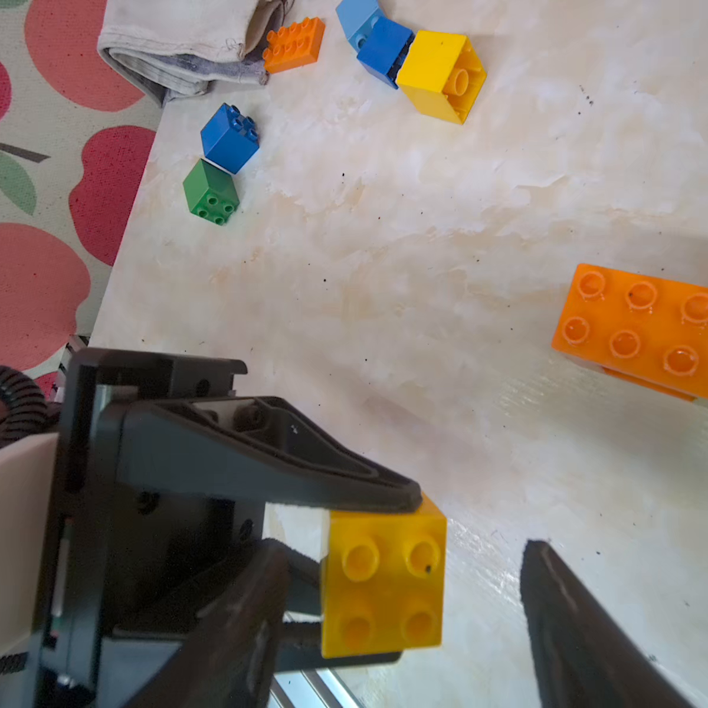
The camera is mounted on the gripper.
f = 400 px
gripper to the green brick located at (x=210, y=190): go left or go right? left
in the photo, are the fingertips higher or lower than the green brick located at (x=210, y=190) Lower
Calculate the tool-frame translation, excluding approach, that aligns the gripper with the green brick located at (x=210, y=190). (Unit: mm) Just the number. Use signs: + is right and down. -174, -43
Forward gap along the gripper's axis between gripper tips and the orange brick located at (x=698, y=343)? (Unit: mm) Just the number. 51
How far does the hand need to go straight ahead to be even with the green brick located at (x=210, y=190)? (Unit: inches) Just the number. 12.3
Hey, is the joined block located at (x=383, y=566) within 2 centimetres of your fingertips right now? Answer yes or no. Yes
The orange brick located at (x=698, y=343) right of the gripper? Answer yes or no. Yes
